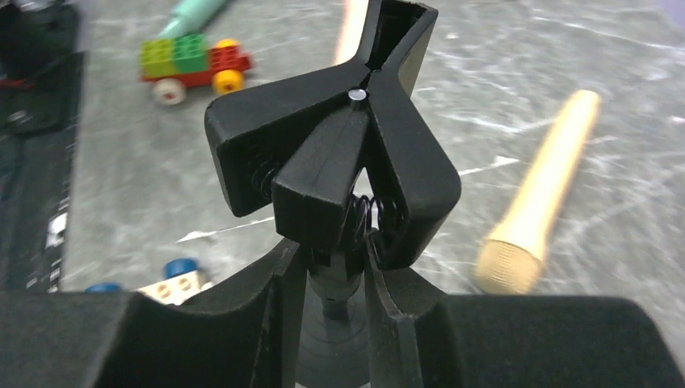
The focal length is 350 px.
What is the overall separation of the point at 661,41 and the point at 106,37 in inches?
26.55

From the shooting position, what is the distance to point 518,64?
0.400 m

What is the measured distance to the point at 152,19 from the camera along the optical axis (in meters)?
0.447

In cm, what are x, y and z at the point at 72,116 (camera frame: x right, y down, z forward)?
(-30.1, -8.2, 37.8)

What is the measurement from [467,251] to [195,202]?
25.3 cm

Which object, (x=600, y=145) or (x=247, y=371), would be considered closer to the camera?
(x=247, y=371)

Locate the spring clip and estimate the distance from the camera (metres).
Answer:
[339, 153], 0.071 metres

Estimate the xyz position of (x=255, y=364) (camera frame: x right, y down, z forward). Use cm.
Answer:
(-1.8, 3.2, 6.6)

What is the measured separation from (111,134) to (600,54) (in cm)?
55.4

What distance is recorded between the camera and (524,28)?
425mm

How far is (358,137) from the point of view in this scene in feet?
0.243

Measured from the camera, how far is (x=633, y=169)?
33.6cm

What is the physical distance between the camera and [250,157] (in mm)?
74

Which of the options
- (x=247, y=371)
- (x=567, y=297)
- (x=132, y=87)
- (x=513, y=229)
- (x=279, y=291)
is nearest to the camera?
(x=567, y=297)

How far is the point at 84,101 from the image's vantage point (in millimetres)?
389

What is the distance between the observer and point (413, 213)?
6.6cm

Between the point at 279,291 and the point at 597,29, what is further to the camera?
the point at 597,29

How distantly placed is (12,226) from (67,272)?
77 mm
